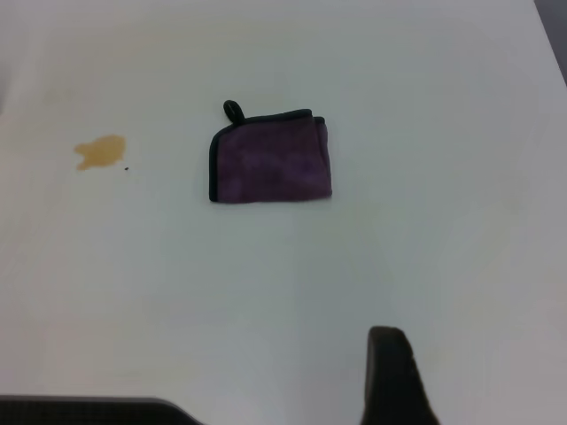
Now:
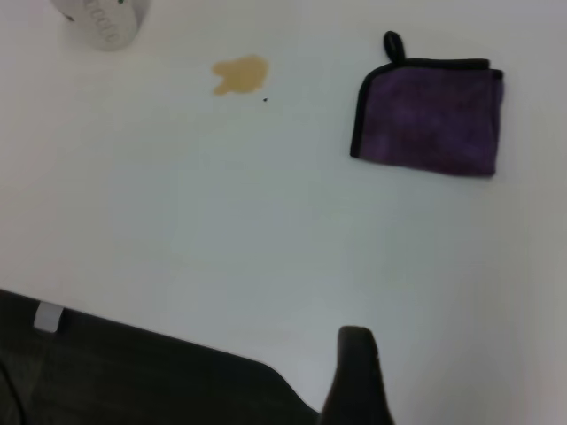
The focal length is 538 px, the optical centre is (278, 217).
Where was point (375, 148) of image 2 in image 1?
[231, 191]
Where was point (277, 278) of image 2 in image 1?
[161, 317]
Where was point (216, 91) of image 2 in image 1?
[80, 167]
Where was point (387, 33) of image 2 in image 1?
[226, 102]
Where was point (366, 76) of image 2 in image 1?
[213, 137]
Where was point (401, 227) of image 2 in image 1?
[266, 250]
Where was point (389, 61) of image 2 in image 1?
[231, 123]
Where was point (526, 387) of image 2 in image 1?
hidden
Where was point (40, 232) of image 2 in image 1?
out of view
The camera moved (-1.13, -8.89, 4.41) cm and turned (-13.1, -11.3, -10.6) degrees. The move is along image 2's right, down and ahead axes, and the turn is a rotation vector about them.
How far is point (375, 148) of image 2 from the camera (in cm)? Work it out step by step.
Match in image 1: (231, 191)
Lens distortion: small
Corrected for the turn = (231, 191) rotated by (13.1, 11.3, 10.6) degrees = (355, 65)
Shift in y = 65 − 148 = -83 px
Pixels from centre = 65 − 217 = -152 px
Depth = (focal length × move down − pixels from centre × move ahead) / shift = (538 × (-8.89) − (-152) × 4.41) / (-83) = (-4782.82 − (-670.32)) / (-83) = -4112.5 / (-83) = 49.5 cm
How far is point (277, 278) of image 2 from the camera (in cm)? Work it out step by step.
Match in image 1: (161, 317)
Lens distortion: small
Corrected for the turn = (161, 317) rotated by (13.1, 11.3, 10.6) degrees = (265, 180)
Shift in y = 180 − 278 = -98 px
Pixels from centre = 180 − 217 = -37 px
Depth = (focal length × move down − pixels from centre × move ahead) / shift = (538 × (-8.89) − (-37) × 4.41) / (-98) = (-4782.82 − (-163.17)) / (-98) = -4619.65 / (-98) = 47.1 cm
